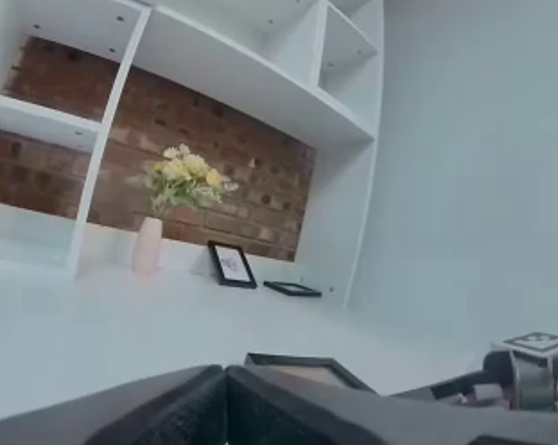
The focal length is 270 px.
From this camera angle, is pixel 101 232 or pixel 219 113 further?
pixel 219 113

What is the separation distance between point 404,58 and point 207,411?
1467 millimetres

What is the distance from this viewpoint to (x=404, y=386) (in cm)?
31.2

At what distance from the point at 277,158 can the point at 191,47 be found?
0.525 m

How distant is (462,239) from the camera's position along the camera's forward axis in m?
0.870

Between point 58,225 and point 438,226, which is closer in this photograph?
point 58,225

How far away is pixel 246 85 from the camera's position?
2.064 feet

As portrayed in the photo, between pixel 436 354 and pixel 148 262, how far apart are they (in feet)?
2.042

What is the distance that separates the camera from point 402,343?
0.524 meters

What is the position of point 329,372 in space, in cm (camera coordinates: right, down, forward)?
(5.8, 15.8, 27.1)

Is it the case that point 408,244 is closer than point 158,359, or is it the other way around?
point 158,359

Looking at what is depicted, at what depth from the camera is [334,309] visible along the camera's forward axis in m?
0.706

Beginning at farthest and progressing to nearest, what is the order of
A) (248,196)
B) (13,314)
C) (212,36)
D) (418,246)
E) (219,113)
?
(418,246) > (248,196) > (219,113) > (212,36) > (13,314)

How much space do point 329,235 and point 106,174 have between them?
2.217 ft

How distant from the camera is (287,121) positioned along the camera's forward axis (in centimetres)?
79.8

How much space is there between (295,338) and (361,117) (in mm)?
709

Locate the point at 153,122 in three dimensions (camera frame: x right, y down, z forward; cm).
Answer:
(-34.0, -28.3, 67.3)

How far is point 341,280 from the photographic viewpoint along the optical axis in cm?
79.6

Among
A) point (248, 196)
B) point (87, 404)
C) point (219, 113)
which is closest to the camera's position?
point (87, 404)

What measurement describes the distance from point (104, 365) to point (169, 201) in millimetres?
406

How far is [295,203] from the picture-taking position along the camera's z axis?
104.6 cm

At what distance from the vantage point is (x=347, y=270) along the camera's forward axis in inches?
31.13

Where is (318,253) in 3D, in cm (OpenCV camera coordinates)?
(12.8, 10.1, 88.2)
